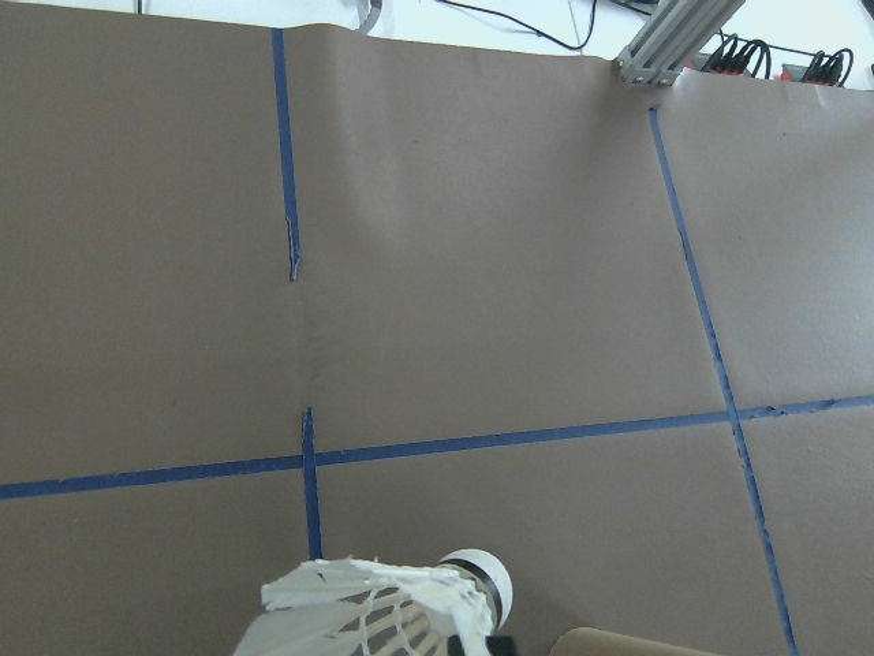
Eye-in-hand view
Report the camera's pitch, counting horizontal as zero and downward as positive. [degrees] 65
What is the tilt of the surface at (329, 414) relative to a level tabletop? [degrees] 0
